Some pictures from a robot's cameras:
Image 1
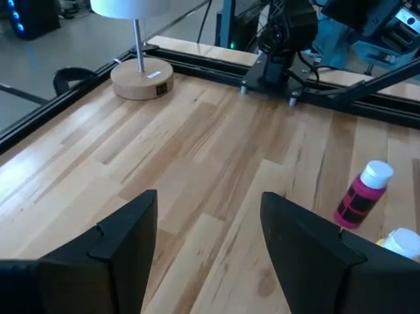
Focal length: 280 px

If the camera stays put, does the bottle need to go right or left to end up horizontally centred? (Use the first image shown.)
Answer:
Left
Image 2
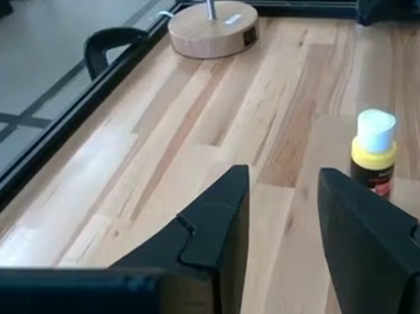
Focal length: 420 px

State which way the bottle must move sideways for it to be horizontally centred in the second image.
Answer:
Left
